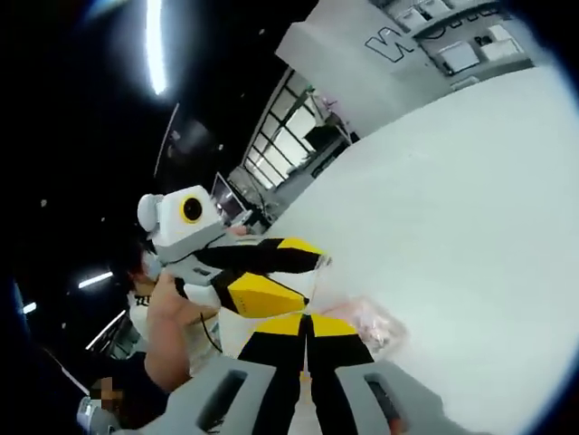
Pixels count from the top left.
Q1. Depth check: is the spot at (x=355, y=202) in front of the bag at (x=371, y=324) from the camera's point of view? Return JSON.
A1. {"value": false}

